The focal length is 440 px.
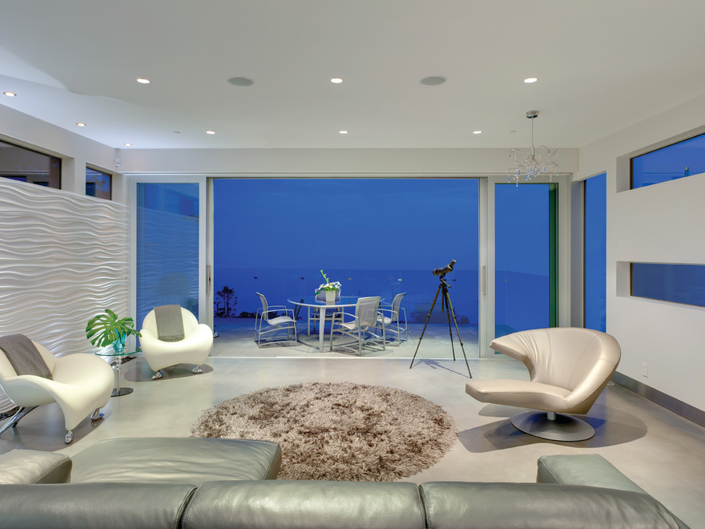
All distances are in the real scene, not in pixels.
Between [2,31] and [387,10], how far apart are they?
224cm

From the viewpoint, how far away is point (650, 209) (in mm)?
4270

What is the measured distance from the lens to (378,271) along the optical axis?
28.5ft

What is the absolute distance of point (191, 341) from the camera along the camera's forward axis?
4.91 m

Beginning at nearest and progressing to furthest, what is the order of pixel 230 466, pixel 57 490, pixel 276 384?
pixel 57 490 → pixel 230 466 → pixel 276 384

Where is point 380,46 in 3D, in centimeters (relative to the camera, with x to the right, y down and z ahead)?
(17, -135, 274)

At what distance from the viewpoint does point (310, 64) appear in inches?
119

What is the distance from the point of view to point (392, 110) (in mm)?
4051

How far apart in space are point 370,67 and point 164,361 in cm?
368

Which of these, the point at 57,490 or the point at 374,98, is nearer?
the point at 57,490

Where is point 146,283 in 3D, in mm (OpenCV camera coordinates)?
(-2831, 258, 5942)

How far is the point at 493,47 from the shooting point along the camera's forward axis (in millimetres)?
2785

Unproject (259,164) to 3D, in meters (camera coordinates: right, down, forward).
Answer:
(-1.22, -1.31, 5.74)

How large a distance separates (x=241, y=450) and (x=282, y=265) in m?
8.70

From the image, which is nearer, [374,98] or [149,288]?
[374,98]

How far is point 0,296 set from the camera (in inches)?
146

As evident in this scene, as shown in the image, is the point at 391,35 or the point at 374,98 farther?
the point at 374,98

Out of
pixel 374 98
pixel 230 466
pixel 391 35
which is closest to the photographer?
pixel 230 466

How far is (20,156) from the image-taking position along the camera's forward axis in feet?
13.5

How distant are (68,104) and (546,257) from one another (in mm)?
5690

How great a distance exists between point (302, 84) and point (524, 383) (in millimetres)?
2873

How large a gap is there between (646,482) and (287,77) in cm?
353

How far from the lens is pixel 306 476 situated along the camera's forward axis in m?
2.57
